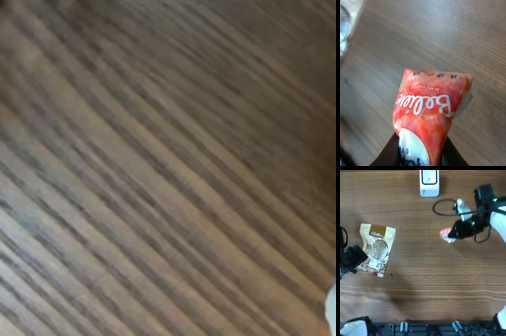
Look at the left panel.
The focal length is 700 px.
(1) At what distance from the camera does pixel (84, 189) appear? No need to be exact.
Solution: 8 in
(2) What distance is pixel (291, 39) from the camera at? No need to be exact.
Solution: 7 in
(3) How far is it from pixel (291, 39) over to pixel (28, 176)? No need to be exact.
Solution: 3 in
(4) Is distance camera to pixel (5, 37) smaller than 20 in? True or false?
Solution: true
(5) More than 18 in between the camera and pixel (236, 210)? True or false?
Solution: false
